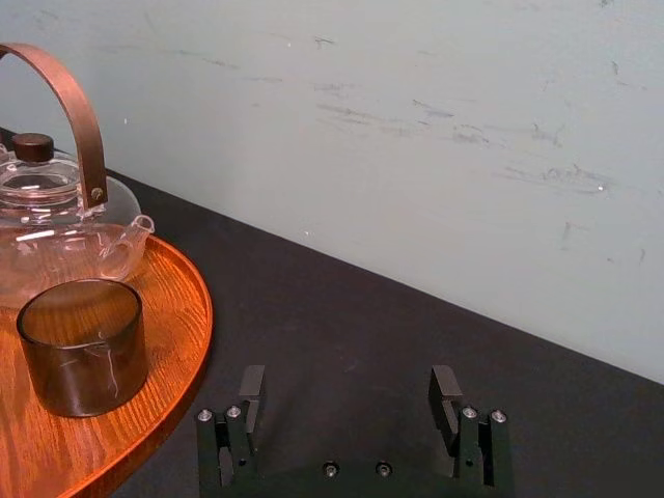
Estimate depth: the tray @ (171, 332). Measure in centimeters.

32.4

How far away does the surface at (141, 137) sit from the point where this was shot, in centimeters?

53.7

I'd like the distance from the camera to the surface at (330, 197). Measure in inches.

17.9

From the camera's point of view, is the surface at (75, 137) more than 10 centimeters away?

Yes

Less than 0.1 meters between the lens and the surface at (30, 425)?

No

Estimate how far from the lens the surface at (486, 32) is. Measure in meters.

0.336

